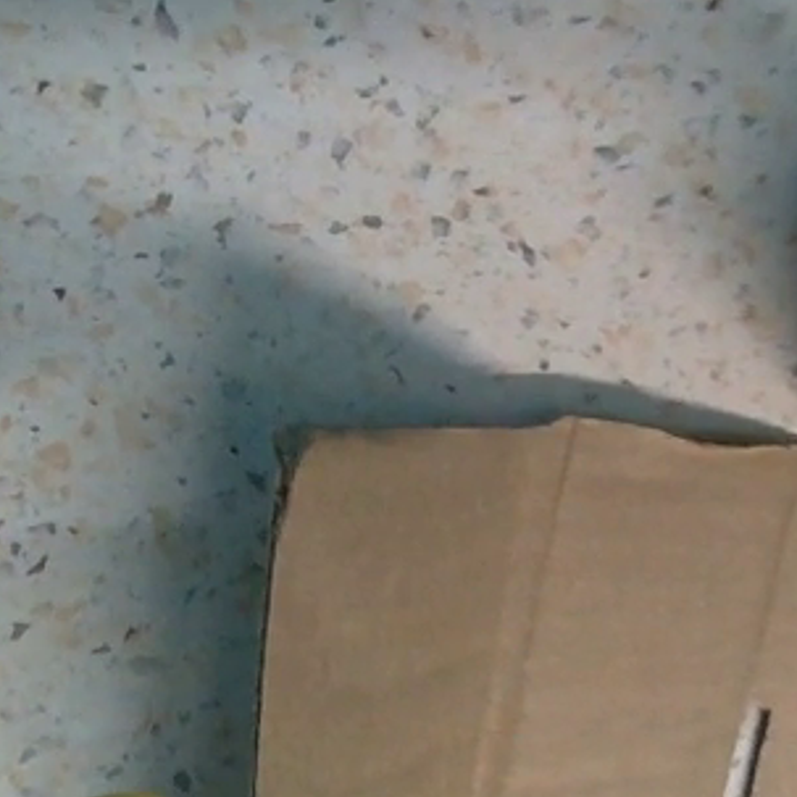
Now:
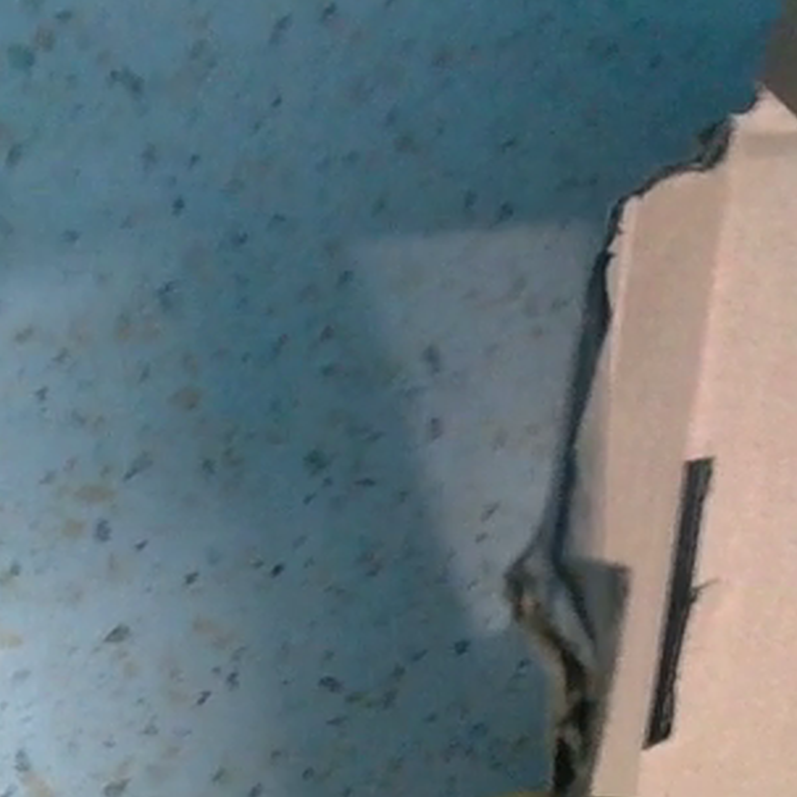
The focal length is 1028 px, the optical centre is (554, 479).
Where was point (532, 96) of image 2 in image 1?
out of view
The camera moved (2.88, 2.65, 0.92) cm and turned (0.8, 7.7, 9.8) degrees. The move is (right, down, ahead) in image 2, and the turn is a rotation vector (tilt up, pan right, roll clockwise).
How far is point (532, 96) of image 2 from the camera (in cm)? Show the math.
Same point in image 1: out of view, so can't triangulate
Depth by eye ≈ 18.0 cm
